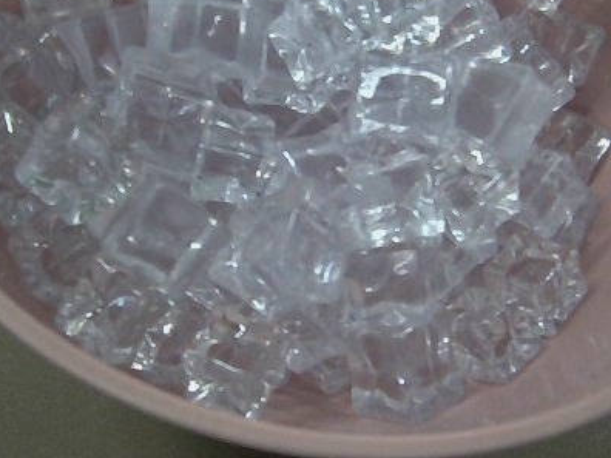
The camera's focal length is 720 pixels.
i need the depth for the spot at [610, 389]
Roughly is fine. In this image, the depth of the spot at [610, 389] is roughly 13 cm.
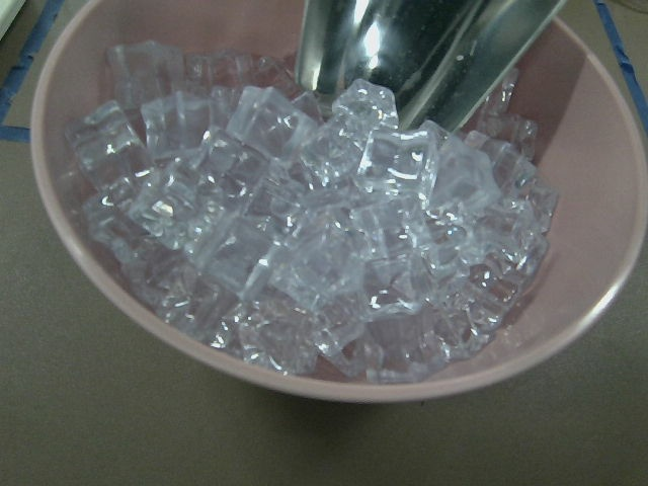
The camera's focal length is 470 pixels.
i need the depth for the spot at [35, 346]
Roughly is fine. In this image, the depth of the spot at [35, 346] is roughly 20 cm.
